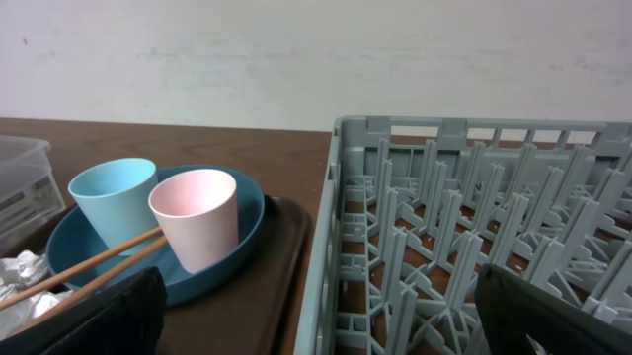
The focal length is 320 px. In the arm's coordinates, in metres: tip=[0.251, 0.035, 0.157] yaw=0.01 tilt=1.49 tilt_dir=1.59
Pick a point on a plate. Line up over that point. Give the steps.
Plate: at (75, 243)
Spot straight below the gripper: below the image
Gap right in the image ≈ -0.239 m
Gap up in the image ≈ 0.170 m
Image right, in the arm's axes = (cos(yaw), sin(yaw)) = (cos(0.01), sin(0.01)) = (1.000, 0.010)
Image up, in the arm's axes = (-sin(yaw), cos(yaw)) = (-0.010, 1.000)
Move = gap right * image right + gap up * image up = -0.239 * (1.000, 0.010) + 0.170 * (-0.010, 1.000) = (-0.241, 0.168) m
Target = tip + move = (0.251, 0.035) + (-0.241, 0.168) = (0.010, 0.203) m
Distance to move = sqrt((-0.241)^2 + 0.168^2) = 0.294 m
Lined up already (within 0.02 m)? 0.294 >= 0.02, so no
